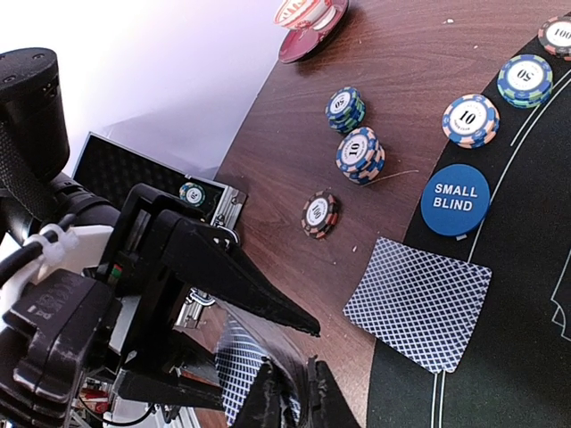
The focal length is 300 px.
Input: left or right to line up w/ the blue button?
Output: right
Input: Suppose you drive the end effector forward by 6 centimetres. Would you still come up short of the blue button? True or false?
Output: true
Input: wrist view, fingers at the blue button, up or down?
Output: up
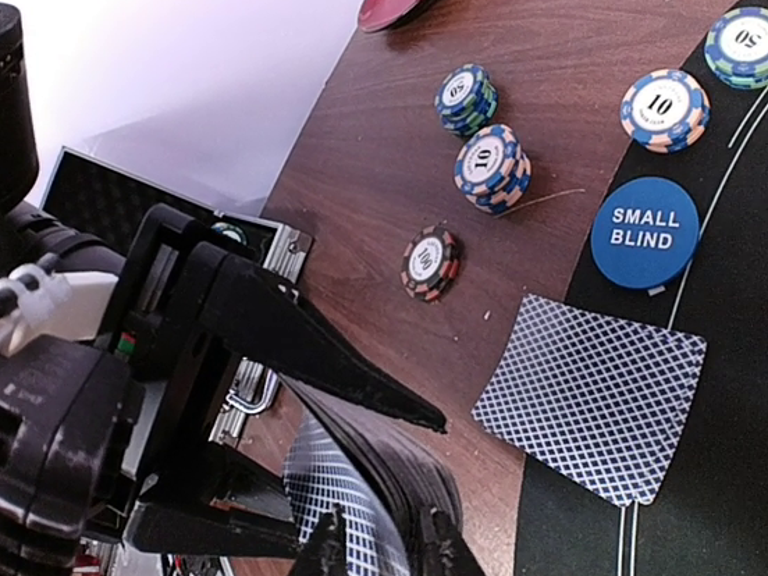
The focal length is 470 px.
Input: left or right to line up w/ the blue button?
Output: right
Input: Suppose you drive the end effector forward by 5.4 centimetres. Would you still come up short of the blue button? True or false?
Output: true
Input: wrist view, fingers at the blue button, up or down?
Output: up
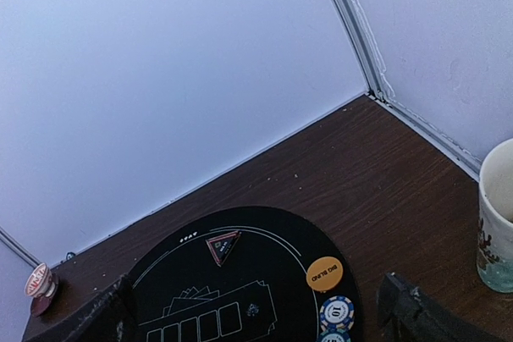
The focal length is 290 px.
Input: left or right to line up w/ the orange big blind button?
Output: right
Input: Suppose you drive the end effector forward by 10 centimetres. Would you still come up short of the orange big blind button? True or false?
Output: true
